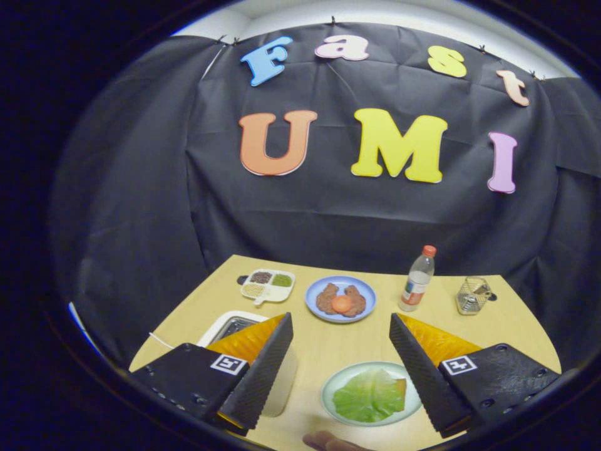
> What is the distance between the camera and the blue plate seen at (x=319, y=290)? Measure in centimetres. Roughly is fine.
Roughly 58 cm.
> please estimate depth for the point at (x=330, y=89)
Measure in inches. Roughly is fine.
Somewhere near 24 in.
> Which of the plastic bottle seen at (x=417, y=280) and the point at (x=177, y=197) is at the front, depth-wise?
The plastic bottle seen at (x=417, y=280) is nearer the lens.
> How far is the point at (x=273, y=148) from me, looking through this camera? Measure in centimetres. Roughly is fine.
About 73 cm from the camera.
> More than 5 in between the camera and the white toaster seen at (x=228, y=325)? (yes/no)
yes
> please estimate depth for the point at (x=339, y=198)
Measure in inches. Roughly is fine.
Approximately 29 in.
